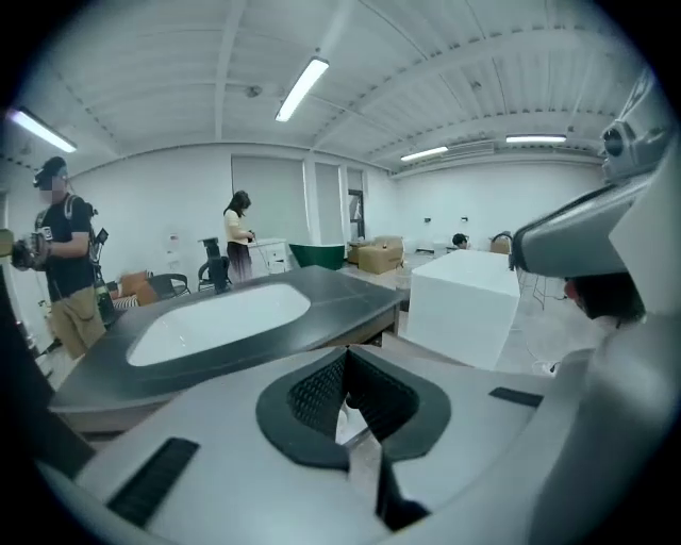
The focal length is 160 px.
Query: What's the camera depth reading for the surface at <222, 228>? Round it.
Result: 2.4 m
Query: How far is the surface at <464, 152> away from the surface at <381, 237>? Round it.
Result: 2.9 m
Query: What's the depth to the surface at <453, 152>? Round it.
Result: 2.9 m
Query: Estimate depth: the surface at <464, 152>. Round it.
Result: 2.6 m
